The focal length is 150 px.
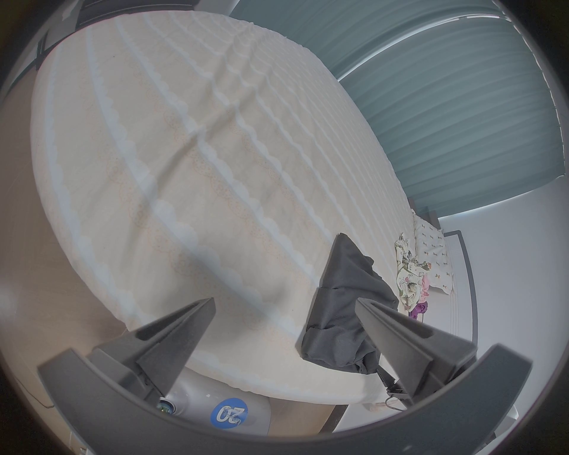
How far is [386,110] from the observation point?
3.270 ft

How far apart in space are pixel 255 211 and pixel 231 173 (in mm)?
52

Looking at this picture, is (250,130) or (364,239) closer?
(250,130)

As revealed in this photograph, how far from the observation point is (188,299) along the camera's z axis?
11.0cm

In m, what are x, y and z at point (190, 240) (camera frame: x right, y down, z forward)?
(-0.082, 0.012, 0.122)

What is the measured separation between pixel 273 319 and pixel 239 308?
0.042 meters

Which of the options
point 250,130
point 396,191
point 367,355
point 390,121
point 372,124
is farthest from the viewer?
point 372,124

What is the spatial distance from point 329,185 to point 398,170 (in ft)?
5.141

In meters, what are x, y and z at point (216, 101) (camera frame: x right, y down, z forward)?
(-0.094, -0.177, 0.168)

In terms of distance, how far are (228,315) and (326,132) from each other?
434mm

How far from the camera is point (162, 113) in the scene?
0.118 m

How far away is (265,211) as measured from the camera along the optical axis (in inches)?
7.26

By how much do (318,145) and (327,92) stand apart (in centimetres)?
44.7

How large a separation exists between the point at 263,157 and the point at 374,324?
21.4cm

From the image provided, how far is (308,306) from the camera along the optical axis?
19.0 cm

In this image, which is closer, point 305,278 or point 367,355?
point 305,278

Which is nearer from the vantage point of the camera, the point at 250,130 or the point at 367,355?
the point at 250,130

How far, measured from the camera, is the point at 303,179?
0.803ft

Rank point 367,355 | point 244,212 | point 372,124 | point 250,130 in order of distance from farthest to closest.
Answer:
1. point 372,124
2. point 367,355
3. point 250,130
4. point 244,212

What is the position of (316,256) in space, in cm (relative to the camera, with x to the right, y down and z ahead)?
(4.7, 4.3, 22.4)

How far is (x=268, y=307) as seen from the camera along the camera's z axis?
0.505 feet

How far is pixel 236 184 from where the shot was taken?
0.546 feet

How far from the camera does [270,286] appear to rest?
163 mm
